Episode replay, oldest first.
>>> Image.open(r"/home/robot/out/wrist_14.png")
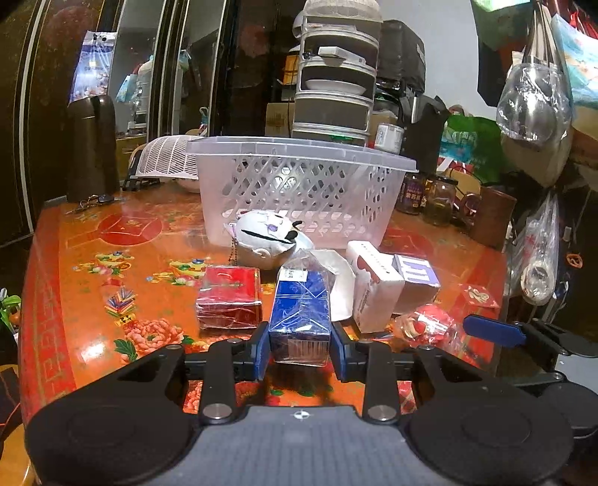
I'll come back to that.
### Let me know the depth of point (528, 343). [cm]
15.2

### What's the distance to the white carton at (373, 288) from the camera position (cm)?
19.9

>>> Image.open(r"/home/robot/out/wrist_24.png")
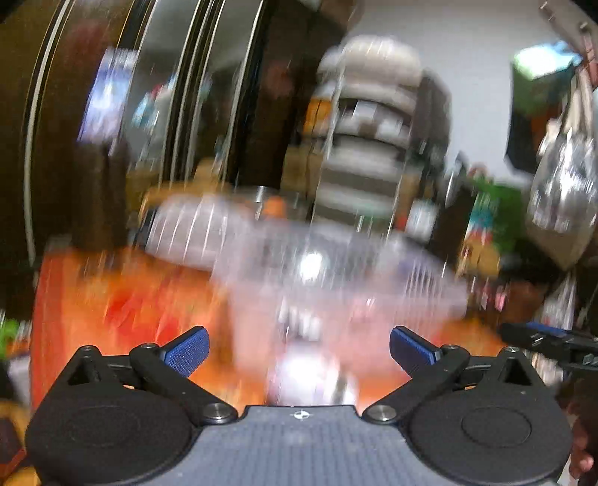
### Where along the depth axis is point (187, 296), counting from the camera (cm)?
42.7

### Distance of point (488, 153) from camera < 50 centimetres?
no

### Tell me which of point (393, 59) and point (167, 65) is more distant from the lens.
point (167, 65)

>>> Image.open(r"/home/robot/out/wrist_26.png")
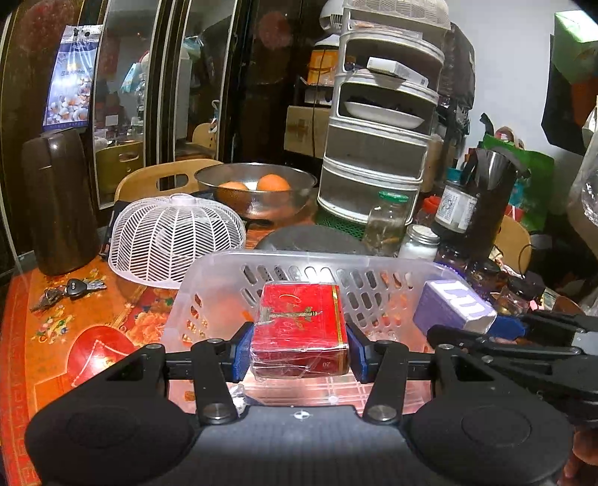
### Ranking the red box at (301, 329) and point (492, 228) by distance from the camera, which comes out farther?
point (492, 228)

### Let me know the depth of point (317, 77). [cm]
109.2

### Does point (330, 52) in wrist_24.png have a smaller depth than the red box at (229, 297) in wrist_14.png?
no

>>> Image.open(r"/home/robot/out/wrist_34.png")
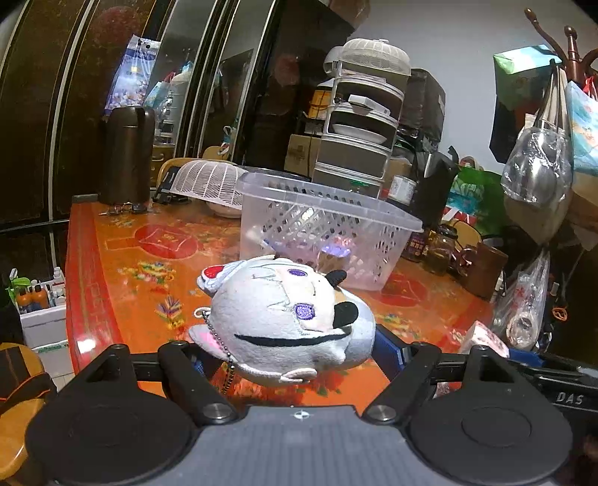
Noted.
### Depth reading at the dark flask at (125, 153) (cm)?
55.6

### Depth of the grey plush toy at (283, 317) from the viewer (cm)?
10.9

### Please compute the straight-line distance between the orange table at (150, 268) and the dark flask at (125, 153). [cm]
41.2

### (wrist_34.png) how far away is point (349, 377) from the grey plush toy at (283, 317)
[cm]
17.6

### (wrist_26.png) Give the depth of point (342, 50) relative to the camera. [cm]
45.2

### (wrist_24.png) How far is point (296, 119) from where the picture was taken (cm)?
142.2

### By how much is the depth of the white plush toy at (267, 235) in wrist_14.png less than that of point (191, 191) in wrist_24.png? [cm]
61.3

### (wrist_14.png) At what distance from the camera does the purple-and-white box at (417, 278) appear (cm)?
22.9

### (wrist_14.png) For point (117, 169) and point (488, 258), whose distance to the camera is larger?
point (117, 169)

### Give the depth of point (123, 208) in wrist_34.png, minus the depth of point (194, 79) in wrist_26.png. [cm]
-130.9

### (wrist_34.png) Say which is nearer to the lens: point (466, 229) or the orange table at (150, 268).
orange table at (150, 268)

